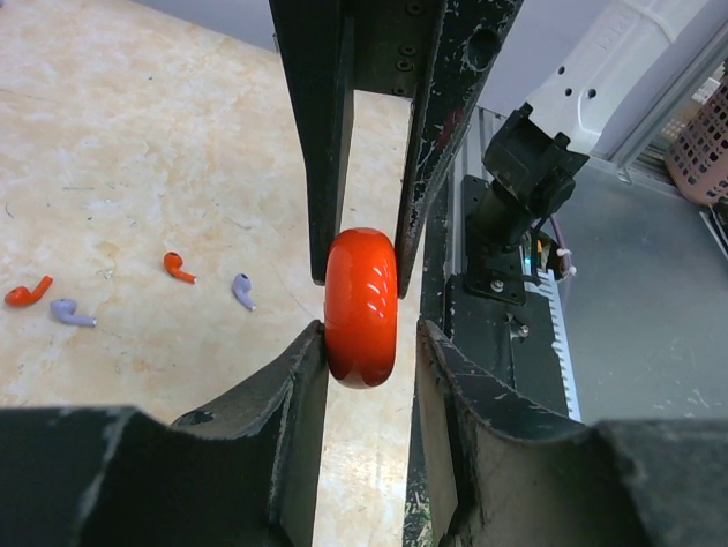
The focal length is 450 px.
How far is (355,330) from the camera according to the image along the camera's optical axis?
12.0 centimetres

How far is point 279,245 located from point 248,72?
311 millimetres

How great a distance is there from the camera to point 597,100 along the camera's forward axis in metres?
0.377

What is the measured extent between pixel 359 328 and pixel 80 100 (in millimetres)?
507

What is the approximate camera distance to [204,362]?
0.339 m

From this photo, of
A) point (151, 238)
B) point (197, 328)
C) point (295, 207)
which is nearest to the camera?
point (197, 328)

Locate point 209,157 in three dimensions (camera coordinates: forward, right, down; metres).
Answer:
(0.480, -0.164, -0.123)

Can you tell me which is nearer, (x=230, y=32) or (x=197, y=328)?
(x=197, y=328)

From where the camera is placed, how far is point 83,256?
36.4 cm

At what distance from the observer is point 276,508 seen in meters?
0.074

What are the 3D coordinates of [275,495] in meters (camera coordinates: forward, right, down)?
(0.074, -0.015, 0.036)

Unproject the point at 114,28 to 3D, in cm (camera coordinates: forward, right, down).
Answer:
(58.0, -32.1, -31.6)

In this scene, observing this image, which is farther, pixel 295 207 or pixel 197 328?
pixel 295 207

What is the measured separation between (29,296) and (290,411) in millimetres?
331

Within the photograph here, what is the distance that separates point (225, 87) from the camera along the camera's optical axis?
1.868 feet

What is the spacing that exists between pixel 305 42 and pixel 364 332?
76 millimetres

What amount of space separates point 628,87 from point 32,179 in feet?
1.704

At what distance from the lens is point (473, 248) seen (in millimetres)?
497

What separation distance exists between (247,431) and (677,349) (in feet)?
1.913

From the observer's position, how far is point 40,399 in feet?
0.954

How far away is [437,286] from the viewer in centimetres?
47.8

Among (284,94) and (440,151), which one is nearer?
(440,151)

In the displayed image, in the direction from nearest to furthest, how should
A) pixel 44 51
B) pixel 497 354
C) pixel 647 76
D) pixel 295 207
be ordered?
1. pixel 497 354
2. pixel 295 207
3. pixel 44 51
4. pixel 647 76
